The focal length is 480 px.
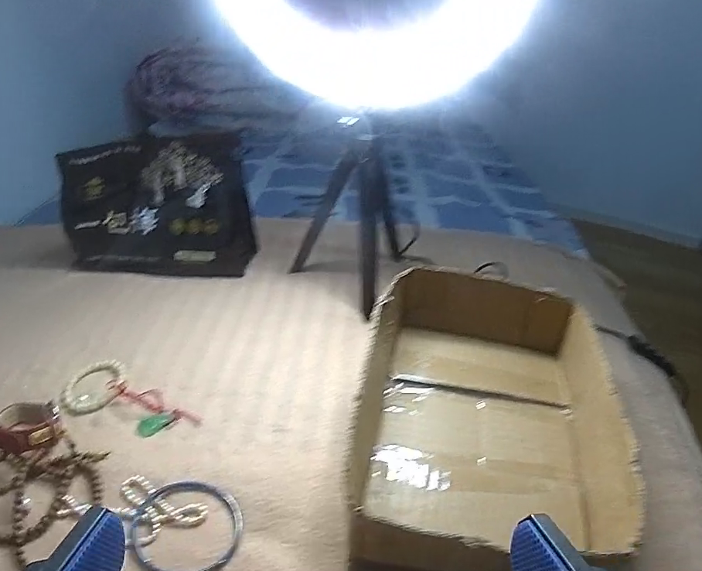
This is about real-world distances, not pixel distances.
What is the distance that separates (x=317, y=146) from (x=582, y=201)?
3.958 feet

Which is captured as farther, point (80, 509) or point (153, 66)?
point (153, 66)

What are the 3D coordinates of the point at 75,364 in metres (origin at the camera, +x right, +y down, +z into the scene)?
(-0.253, 0.065, 0.382)

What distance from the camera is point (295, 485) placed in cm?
29.1

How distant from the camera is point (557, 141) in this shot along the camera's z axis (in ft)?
5.42

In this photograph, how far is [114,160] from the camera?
0.49 meters

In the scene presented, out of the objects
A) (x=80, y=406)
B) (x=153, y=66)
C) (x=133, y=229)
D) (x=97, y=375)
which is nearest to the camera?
(x=80, y=406)

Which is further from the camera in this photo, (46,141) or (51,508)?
(46,141)

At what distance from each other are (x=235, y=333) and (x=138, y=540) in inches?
8.85

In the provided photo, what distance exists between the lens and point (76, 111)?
2.990 feet

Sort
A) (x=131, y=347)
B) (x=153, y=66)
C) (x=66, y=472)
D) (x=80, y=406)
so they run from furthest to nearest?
(x=153, y=66), (x=131, y=347), (x=80, y=406), (x=66, y=472)

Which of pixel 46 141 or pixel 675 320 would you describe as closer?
pixel 46 141

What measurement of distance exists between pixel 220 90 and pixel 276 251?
75.6 cm

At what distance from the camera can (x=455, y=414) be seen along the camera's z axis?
1.149 feet

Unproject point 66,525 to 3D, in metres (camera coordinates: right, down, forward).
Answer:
(-0.187, 0.151, 0.242)

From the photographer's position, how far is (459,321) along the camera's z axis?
43.5 cm

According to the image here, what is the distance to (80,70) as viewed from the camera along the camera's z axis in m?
0.89

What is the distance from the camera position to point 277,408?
352 millimetres

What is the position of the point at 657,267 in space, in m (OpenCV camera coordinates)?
(1.136, -0.120, 1.509)

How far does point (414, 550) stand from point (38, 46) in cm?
105.0

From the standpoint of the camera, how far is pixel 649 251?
1633 mm

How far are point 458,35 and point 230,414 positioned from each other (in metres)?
0.37

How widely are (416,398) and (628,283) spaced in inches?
51.92
